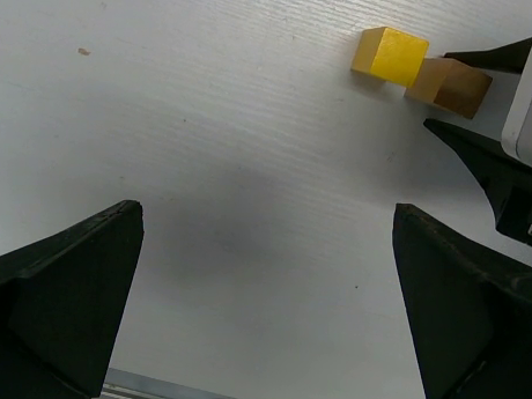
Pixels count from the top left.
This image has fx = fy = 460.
1. With respect to the brown block at (455, 85), does a rightward slide of the gripper in the camera image move it toward it or away from it?
Toward it.
2. Which way should the camera pan to bring the brown block at (455, 85) to the centre of the view, right or left?
Right.
3. If the gripper moved right, as seen from its wrist camera, would that carry it toward the yellow block at (391, 53)?
Yes.
